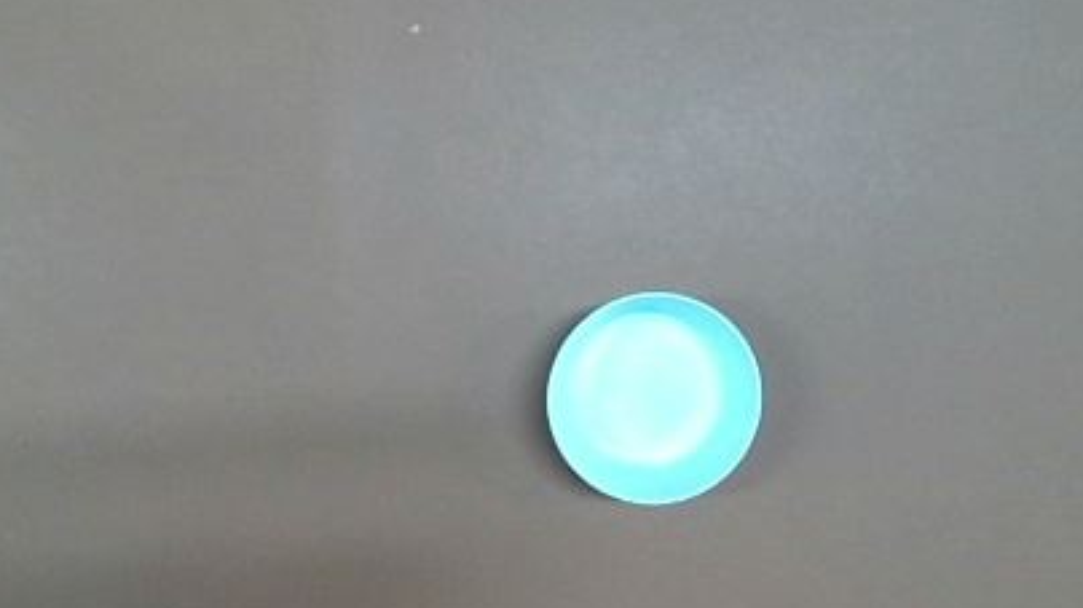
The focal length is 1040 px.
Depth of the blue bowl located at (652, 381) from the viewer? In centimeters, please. 61.7
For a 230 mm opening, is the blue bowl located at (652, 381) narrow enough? Yes
